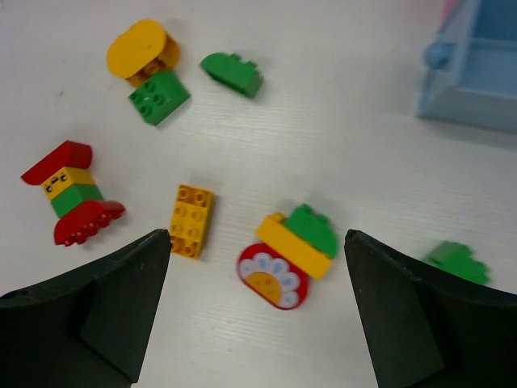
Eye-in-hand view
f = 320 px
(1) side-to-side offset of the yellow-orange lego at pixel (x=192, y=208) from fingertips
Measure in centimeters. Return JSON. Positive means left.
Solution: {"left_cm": 5.7}
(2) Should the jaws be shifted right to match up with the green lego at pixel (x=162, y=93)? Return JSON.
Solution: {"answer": false}
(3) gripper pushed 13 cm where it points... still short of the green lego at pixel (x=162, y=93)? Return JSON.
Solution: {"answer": true}
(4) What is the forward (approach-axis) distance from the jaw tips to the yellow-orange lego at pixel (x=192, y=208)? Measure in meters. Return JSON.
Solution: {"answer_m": 0.093}
